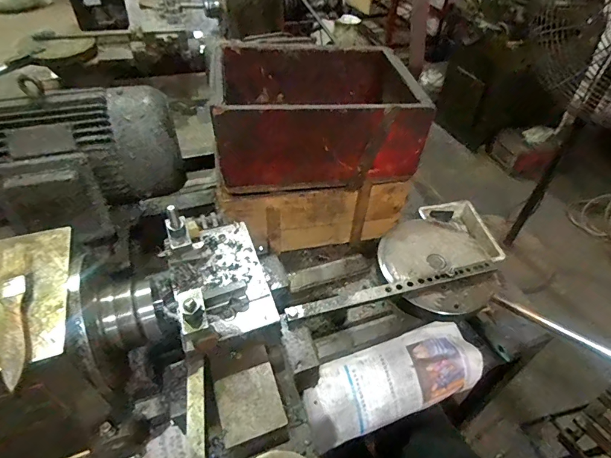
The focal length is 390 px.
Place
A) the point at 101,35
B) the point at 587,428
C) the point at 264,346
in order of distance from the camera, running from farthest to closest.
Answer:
1. the point at 101,35
2. the point at 587,428
3. the point at 264,346

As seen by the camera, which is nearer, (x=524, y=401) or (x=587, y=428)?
(x=587, y=428)

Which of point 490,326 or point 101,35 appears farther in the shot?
point 101,35

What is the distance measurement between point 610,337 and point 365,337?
5.260 ft

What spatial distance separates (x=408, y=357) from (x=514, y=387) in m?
0.952

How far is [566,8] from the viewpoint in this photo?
66.73 inches

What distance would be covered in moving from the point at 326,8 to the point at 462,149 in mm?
1473

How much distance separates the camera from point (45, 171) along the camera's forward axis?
0.564 m

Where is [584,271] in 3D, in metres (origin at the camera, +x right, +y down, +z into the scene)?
(1.310, 0.199, 1.704)

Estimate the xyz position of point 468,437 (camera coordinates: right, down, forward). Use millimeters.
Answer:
(523, 665, 1188)

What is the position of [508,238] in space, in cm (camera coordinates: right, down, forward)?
(97.7, 4.7, 177.6)

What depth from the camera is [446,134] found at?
8.461ft

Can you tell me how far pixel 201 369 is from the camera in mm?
446

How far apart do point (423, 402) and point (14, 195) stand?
663mm

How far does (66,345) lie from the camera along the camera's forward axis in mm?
350

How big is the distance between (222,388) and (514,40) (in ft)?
7.550

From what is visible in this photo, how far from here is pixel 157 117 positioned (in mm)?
648

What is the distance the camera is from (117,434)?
1.465ft

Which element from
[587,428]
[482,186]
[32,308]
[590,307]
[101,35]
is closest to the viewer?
[32,308]

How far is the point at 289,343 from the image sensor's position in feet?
1.672

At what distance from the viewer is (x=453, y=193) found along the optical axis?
7.595 ft

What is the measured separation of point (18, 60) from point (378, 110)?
1091 millimetres

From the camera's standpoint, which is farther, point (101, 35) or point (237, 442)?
point (101, 35)
